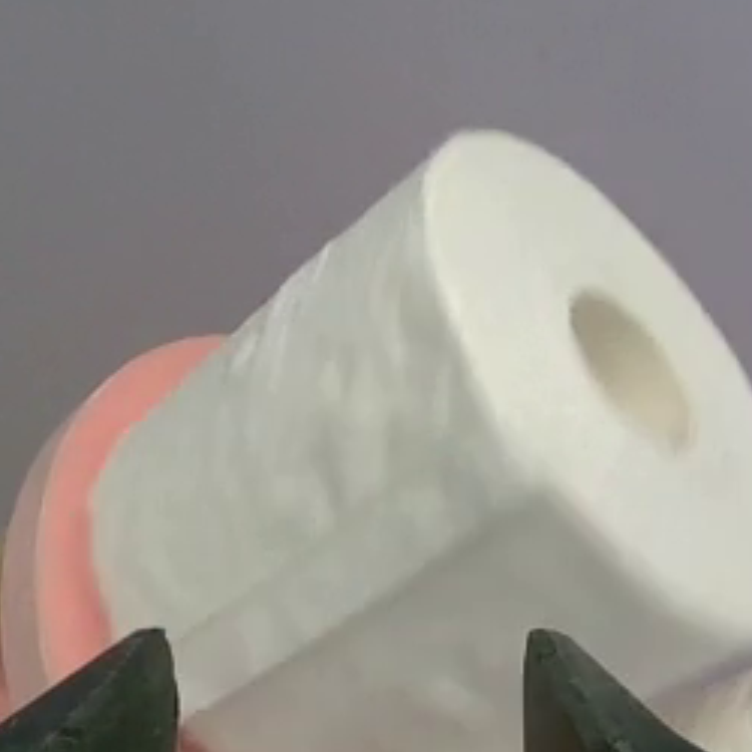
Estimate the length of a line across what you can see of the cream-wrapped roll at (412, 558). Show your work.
True size ≈ 14.1 cm
Endpoints: (196, 739), (704, 315)
Apparent size = √((704 − 196)² + (739 − 315)²) = 662 px
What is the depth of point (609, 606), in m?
0.208
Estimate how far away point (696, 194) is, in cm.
35.3
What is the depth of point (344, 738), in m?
0.235
